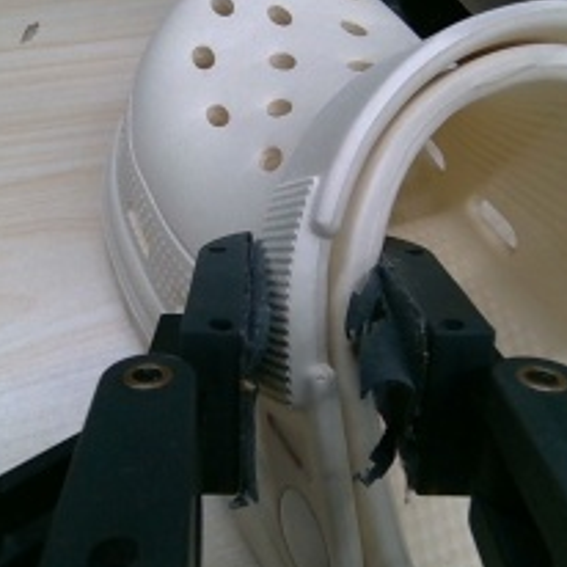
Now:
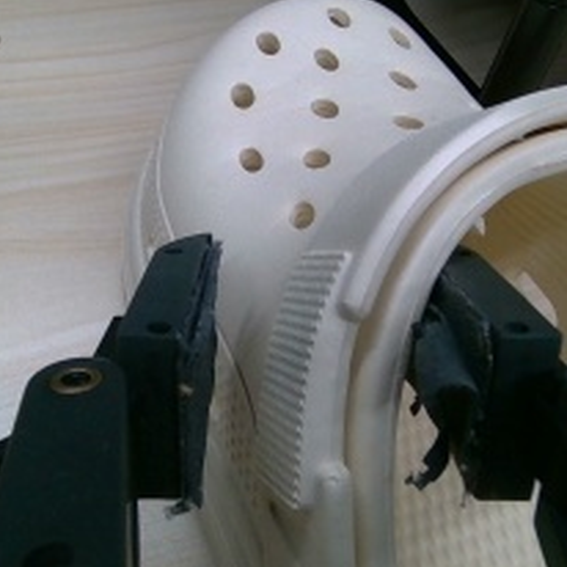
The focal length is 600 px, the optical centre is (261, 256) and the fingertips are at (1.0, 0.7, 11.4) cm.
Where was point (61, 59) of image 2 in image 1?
[98, 42]
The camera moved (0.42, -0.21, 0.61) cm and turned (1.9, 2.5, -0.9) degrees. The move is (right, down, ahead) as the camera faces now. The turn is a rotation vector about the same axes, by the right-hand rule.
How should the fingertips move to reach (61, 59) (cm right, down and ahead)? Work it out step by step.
In image 1: (98, 42)
Lens distortion: small
Without the rotation = (98, 42) rotated by (-1.9, -2.5, 0.9) degrees = (75, 59)
Parallax in x = 75 - 61 = 14 px
Pixels from centre = 75 - 261 = -186 px
Depth = (focal length × move right - pixels from centre × move ahead) / parallax = (600 × 0.42 - (-186) × 0.61) / 14 = (252 - (-113.46)) / 14 = 365.46 / 14 = 26.1 cm
Right of the camera ≈ -8.8 cm
Down from the camera ≈ -8.7 cm
From the fingertips = (right, down, depth) - fingertips = (-8.8, -8.7, 26.1) - (1.0, 0.7, 11.4) = (-9.8, -9.4, 14.7) cm
Between the fingers? no
